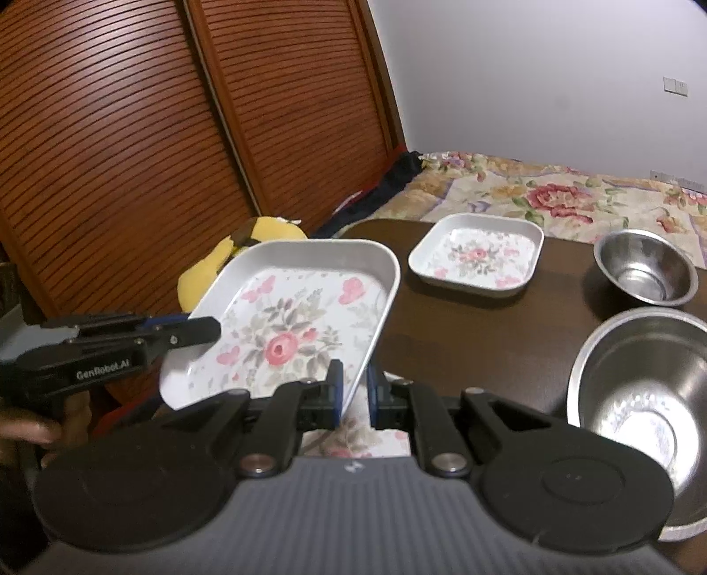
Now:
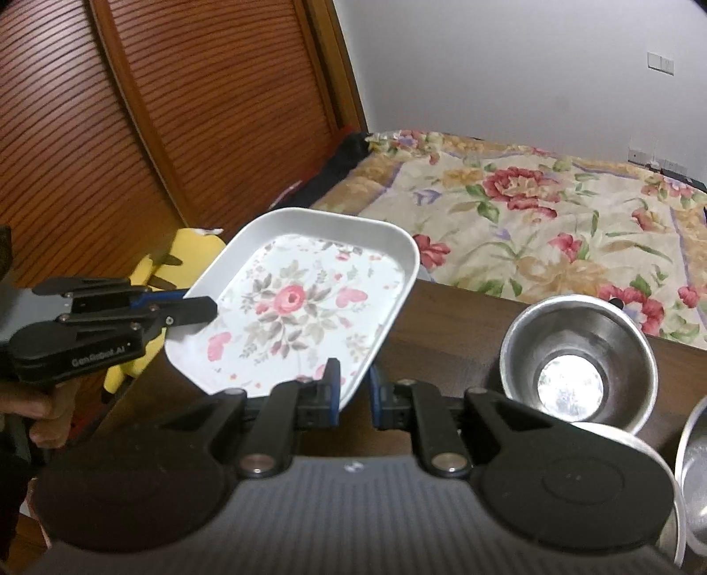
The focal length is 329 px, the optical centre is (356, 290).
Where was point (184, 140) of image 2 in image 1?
[264, 139]
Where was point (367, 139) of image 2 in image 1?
[420, 158]
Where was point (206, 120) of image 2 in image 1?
[283, 123]
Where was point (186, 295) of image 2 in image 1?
moved
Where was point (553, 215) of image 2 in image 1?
[590, 221]
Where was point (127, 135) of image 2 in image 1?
[211, 126]
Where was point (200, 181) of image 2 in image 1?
[276, 179]
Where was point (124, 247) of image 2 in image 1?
[199, 230]
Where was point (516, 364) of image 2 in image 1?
[604, 265]
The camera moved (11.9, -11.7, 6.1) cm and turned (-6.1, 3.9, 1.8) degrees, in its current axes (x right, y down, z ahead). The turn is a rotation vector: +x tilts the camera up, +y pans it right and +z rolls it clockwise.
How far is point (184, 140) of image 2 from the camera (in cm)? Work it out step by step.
In image 1: (264, 139)
Lens distortion: too large to triangulate
Estimated depth ≈ 71.7 cm
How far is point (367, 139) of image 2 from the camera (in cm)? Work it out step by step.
In image 1: (420, 158)
Lens distortion: too large to triangulate
Estimated depth ≈ 116.7 cm
